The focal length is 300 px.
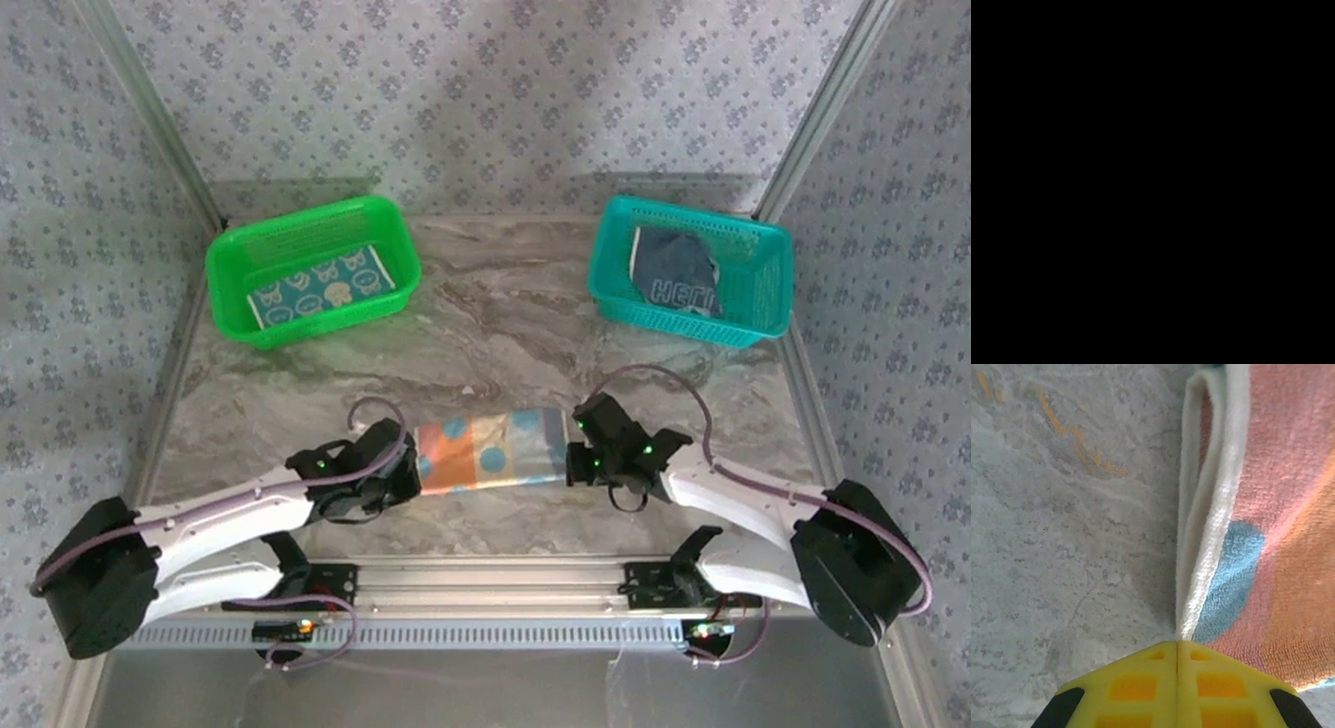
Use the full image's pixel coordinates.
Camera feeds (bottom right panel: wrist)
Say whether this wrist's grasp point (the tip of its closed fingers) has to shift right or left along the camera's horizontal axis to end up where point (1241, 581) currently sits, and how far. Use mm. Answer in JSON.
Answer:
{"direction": "right", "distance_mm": 25}

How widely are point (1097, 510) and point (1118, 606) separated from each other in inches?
1.31

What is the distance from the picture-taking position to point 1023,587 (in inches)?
3.62

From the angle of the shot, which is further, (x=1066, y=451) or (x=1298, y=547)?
(x=1298, y=547)

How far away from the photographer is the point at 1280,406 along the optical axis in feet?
0.296

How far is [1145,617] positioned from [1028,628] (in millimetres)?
38

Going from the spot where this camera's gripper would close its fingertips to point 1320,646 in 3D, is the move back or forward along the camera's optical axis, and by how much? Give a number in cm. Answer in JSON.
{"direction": "forward", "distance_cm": 3.0}

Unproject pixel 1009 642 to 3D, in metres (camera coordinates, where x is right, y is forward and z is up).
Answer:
(-0.044, 0.093, -0.030)

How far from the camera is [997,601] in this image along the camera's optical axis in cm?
9.0

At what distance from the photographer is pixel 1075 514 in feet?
0.307

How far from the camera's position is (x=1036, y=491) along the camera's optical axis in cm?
8.9

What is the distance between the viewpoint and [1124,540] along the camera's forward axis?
100mm

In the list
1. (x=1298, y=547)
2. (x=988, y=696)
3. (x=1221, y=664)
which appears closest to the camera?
(x=1221, y=664)

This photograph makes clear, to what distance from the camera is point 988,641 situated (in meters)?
0.091

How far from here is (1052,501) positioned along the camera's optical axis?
91 mm

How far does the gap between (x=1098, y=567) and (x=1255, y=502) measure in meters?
0.055

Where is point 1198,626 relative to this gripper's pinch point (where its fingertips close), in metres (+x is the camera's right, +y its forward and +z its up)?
(0.009, 0.014, 0.006)

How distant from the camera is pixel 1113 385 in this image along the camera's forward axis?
0.091 m

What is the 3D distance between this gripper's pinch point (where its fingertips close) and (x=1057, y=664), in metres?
0.039

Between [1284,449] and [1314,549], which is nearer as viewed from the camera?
[1284,449]

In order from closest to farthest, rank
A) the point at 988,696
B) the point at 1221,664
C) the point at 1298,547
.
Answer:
the point at 1221,664
the point at 988,696
the point at 1298,547

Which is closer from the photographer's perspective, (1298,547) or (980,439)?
(980,439)

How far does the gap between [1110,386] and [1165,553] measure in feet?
0.183

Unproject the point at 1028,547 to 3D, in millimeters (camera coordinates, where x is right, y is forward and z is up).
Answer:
(-37, 91, 0)

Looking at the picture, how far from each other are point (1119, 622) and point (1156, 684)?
4.0cm

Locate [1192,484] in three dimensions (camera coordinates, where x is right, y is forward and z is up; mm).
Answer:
(13, 99, 21)

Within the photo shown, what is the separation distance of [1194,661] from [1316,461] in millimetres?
78
